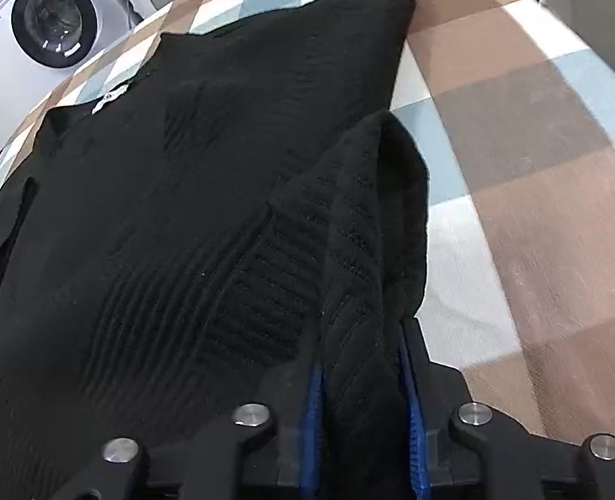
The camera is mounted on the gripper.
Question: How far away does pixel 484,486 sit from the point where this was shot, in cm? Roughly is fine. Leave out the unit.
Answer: 6

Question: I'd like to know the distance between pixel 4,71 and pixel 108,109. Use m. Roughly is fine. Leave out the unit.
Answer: 2.20

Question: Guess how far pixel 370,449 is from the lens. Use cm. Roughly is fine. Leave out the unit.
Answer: 10

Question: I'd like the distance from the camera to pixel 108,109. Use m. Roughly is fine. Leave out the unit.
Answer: 0.35

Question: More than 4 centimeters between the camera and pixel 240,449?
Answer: Yes.

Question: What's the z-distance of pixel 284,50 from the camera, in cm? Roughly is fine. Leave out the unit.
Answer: 26

